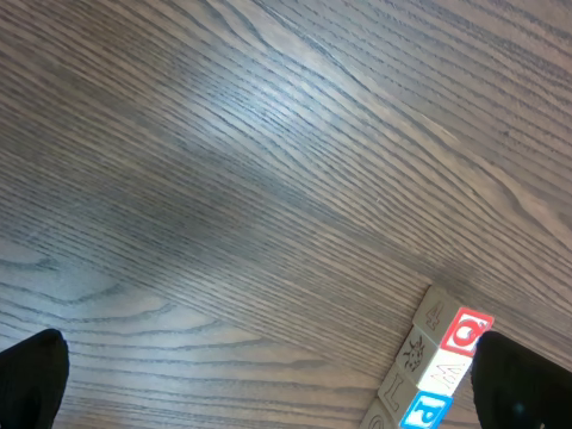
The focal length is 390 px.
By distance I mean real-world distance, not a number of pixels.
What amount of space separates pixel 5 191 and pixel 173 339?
4.73 inches

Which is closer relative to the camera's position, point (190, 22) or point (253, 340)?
point (190, 22)

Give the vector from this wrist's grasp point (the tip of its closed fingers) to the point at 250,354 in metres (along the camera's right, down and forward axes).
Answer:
(-0.016, 0.055, 0.150)

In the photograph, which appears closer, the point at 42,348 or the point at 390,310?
the point at 42,348

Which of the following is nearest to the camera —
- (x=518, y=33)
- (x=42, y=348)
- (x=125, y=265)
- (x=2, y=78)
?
(x=42, y=348)

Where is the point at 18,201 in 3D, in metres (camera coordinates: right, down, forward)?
(-0.133, -0.006, 0.184)

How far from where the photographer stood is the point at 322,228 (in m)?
0.232

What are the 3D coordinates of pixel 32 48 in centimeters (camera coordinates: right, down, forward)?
(-11.5, -7.5, 16.8)

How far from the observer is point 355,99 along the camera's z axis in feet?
0.705

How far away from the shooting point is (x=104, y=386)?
0.736 ft

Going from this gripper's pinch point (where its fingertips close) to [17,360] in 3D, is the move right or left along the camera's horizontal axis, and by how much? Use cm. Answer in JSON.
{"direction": "left", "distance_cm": 4.6}

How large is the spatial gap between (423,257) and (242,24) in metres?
0.179

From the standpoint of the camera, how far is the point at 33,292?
7.81 inches

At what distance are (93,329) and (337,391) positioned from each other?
16.8 centimetres

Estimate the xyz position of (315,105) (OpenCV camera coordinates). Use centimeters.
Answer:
(1.5, -5.9, 21.0)

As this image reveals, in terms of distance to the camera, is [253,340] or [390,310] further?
[390,310]

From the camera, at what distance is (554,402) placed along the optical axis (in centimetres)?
6.8

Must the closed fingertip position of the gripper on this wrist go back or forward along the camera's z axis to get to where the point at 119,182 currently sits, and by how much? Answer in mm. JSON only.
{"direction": "forward", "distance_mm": 99}

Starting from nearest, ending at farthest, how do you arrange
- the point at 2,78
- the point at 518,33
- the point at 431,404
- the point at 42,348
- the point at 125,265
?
the point at 42,348 < the point at 2,78 < the point at 125,265 < the point at 518,33 < the point at 431,404

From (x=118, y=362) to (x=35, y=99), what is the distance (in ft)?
0.496

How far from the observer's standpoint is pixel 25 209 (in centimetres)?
18.6

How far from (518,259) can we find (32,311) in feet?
1.023

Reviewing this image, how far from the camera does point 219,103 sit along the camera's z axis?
0.197 metres

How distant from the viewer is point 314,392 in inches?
10.53

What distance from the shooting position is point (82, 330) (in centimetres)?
21.1

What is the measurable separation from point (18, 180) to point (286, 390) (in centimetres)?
20.4

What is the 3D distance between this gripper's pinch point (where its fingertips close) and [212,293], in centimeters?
13.7
